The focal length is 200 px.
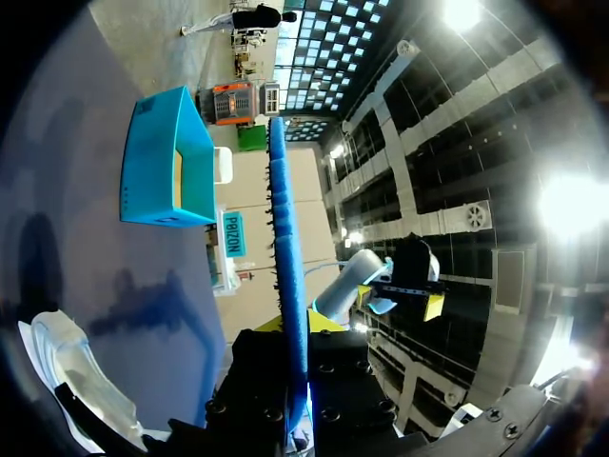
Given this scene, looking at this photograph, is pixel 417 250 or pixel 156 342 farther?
pixel 156 342

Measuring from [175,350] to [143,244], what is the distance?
1.008 ft

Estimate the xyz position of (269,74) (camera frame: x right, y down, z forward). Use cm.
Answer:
(-110.5, -532.5, 515.1)

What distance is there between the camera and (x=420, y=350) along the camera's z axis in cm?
443.4

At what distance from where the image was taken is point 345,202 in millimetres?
7594

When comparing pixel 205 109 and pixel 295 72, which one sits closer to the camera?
pixel 205 109

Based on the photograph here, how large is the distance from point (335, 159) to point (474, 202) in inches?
227.80

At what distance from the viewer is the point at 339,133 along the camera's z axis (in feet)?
24.838

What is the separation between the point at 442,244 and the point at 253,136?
6.261 meters

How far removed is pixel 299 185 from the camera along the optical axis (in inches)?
101.92

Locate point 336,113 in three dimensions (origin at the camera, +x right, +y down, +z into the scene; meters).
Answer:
(1.414, -5.019, 7.311)

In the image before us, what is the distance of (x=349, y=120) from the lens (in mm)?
6511

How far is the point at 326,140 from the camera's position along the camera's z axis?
7871mm

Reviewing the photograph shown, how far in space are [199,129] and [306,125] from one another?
7990mm

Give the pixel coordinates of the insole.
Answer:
(288, 276)

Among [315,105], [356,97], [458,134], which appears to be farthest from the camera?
[315,105]

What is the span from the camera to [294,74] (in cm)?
534.9

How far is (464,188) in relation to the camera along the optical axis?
3.118 meters
